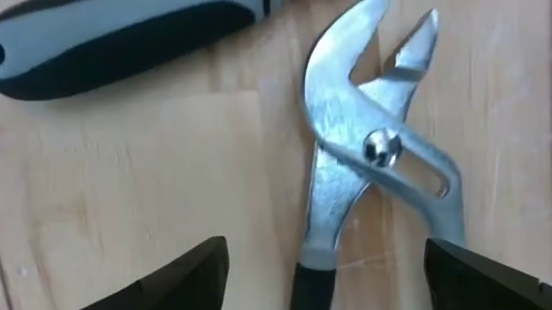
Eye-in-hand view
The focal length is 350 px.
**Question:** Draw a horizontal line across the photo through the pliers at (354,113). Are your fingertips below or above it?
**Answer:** Below

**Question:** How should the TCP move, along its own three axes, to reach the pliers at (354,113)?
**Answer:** Right 0.3 in, up 1.6 in, forward 0.6 in

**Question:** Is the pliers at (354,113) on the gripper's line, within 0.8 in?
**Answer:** No

